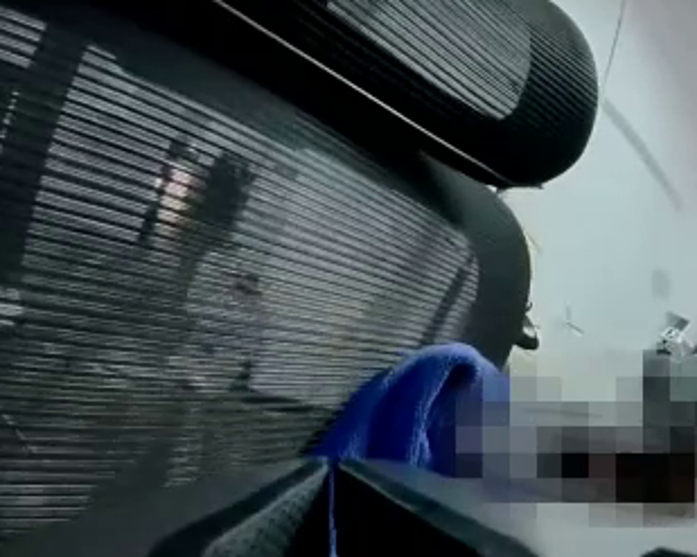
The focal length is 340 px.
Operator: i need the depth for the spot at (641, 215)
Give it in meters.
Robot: 1.826
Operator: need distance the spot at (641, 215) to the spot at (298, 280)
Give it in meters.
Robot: 2.575
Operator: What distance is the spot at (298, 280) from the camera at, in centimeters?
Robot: 15.7
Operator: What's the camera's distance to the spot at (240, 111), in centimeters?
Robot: 12.5
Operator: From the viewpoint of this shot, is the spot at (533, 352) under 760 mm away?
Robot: no
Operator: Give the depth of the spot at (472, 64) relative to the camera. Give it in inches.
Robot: 6.4
